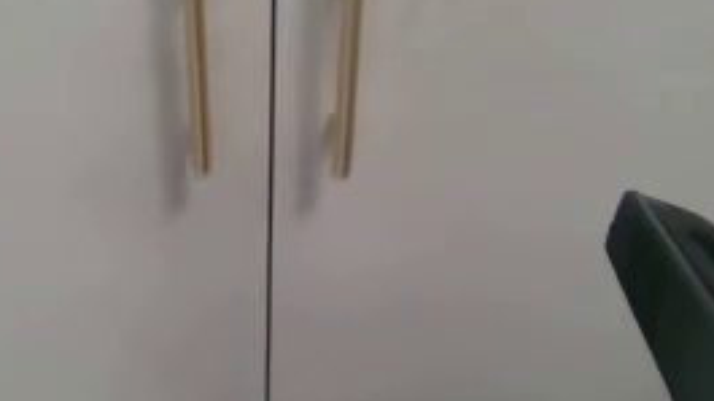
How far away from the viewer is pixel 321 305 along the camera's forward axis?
617 millimetres

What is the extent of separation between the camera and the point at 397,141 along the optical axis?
540 millimetres

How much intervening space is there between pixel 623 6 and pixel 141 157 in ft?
0.931

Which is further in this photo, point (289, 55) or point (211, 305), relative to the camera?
point (211, 305)

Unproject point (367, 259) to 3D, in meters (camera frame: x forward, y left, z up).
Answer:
(0.594, -0.005, -0.040)

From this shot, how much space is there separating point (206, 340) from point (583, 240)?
0.875 feet

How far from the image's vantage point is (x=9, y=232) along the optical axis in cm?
55.8

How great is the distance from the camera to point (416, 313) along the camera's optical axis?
625 millimetres

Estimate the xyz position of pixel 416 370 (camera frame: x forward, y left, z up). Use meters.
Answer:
(0.659, -0.041, -0.126)

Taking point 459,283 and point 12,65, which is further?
point 459,283

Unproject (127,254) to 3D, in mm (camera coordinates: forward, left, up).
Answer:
(576, 155, -36)

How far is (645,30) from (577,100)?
51mm

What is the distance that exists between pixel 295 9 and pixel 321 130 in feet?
0.258

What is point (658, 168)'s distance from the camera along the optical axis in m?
0.566

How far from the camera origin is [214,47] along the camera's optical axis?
1.626 ft

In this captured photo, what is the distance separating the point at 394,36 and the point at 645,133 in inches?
6.45

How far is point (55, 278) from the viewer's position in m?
0.584

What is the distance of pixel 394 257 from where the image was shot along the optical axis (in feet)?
1.947

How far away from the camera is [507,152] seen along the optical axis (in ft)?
1.806

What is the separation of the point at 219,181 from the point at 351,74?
0.121m
